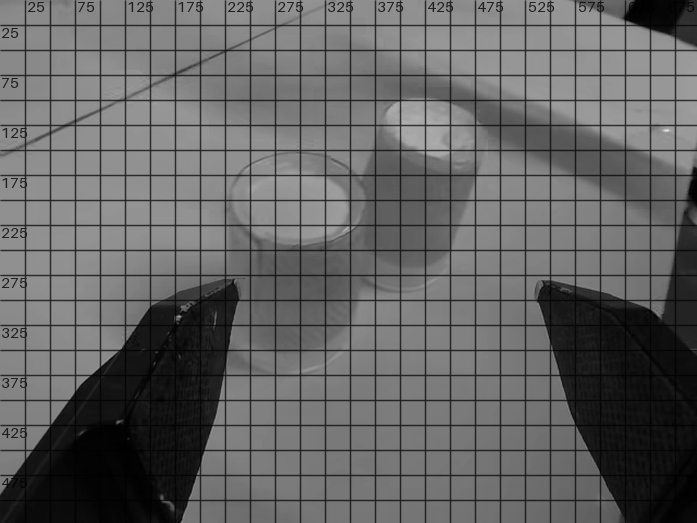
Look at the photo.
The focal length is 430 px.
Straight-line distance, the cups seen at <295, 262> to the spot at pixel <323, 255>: 0.4 inches.
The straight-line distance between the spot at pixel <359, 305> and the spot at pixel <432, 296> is 1.7 inches.
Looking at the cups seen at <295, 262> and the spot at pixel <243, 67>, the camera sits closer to the cups seen at <295, 262>.
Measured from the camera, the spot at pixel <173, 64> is 13.6 inches away.
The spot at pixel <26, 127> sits 11.0 inches from the camera.
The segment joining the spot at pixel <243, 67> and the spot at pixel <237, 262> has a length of 10.0 inches.
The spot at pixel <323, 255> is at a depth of 6.5 inches.
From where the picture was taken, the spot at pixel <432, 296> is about 9.7 inches away.
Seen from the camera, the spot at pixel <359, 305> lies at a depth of 9.3 inches.
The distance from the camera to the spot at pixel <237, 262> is 6.6 inches.
